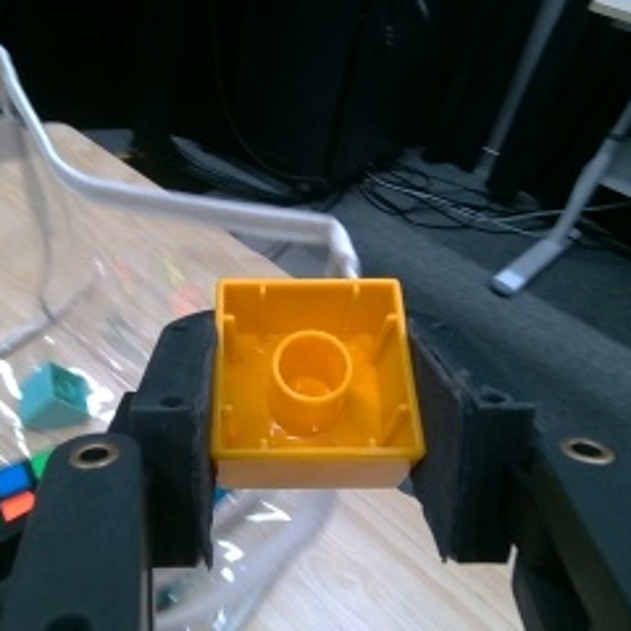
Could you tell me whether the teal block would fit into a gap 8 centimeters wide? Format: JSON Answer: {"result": true}
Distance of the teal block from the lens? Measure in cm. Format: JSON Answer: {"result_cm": 34.7}
